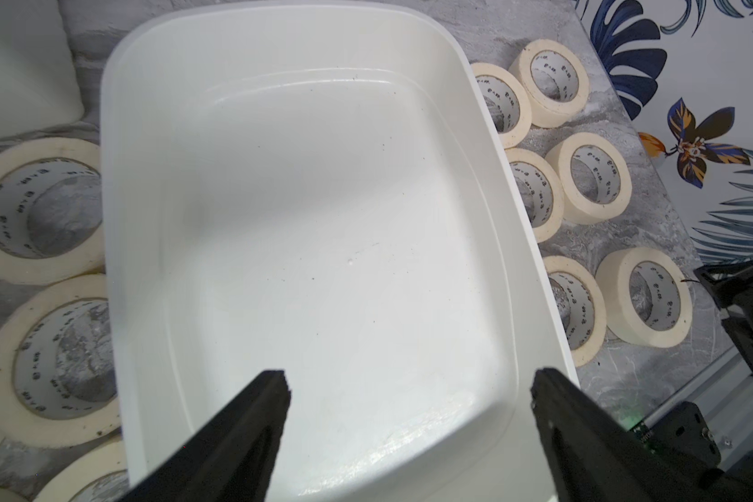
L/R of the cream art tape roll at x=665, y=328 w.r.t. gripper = right
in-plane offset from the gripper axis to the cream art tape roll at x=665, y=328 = right 13 in and down 8 in
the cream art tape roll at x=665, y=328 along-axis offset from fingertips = 9 in
